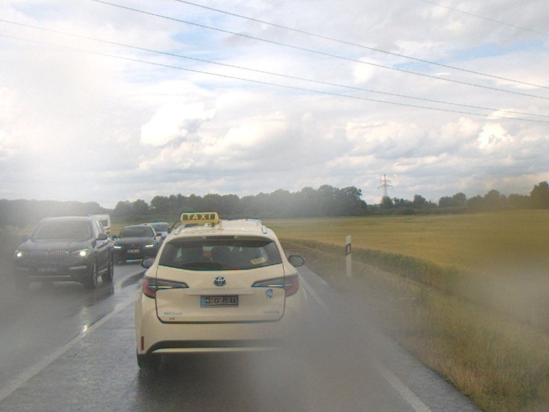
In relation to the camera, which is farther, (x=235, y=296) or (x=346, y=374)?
(x=346, y=374)

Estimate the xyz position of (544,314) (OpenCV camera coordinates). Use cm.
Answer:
(535, 207, 1825)

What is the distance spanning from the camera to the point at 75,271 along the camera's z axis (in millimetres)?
21091

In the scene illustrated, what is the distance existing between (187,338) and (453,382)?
2573 mm

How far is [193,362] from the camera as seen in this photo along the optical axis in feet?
27.6

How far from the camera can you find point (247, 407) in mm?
7771

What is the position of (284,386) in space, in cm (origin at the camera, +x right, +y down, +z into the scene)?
(9, 160, 841)

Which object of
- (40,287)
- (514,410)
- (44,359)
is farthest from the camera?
(40,287)

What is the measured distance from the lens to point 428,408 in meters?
7.31

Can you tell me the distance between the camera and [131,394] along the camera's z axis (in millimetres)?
8203

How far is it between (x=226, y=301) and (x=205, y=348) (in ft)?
1.50

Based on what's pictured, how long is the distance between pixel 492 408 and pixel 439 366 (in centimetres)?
214

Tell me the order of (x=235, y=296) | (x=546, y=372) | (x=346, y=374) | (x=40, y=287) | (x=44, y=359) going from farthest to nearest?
(x=40, y=287), (x=44, y=359), (x=346, y=374), (x=235, y=296), (x=546, y=372)

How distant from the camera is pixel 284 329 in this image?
27.5 feet

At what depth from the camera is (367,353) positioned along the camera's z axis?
10.5 metres

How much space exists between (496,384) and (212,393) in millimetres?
2562

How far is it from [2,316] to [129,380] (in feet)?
22.8

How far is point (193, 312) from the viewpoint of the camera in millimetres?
8348

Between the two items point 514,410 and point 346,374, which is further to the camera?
point 346,374

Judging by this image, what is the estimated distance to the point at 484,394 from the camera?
790 centimetres

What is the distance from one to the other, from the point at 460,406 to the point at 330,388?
1454mm

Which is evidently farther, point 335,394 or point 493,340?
point 493,340

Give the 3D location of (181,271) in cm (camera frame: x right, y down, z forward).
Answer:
(-87, 58, 846)
